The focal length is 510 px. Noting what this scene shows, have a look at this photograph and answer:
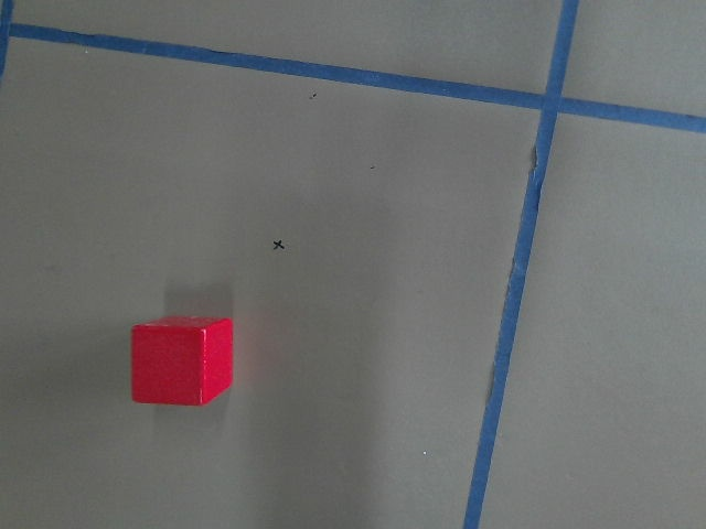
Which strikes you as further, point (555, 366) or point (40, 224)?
point (40, 224)

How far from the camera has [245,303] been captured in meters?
0.365

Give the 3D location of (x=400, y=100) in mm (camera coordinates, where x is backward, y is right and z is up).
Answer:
(-349, 32, 111)

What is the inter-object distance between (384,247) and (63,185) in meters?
0.243

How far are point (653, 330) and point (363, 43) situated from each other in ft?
0.897

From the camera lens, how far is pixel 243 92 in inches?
14.21

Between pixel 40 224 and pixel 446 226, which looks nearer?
pixel 446 226

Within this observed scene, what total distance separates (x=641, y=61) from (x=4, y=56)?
453 millimetres

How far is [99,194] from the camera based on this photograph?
0.375m

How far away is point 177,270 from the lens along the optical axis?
0.370m

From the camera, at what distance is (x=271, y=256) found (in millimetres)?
362

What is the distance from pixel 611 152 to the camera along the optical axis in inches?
13.18

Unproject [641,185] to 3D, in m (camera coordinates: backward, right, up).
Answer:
(-0.334, 0.188, 0.051)

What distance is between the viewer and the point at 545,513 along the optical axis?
34.6 centimetres

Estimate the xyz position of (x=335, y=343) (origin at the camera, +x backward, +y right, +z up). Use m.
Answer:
(-0.358, -0.013, -0.057)

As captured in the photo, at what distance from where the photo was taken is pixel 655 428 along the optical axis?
1.104 feet

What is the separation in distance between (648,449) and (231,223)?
12.69 inches

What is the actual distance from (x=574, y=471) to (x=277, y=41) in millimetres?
359

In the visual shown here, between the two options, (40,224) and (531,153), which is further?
(40,224)

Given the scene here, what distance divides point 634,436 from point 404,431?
15.3 centimetres

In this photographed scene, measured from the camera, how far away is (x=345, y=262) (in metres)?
0.356
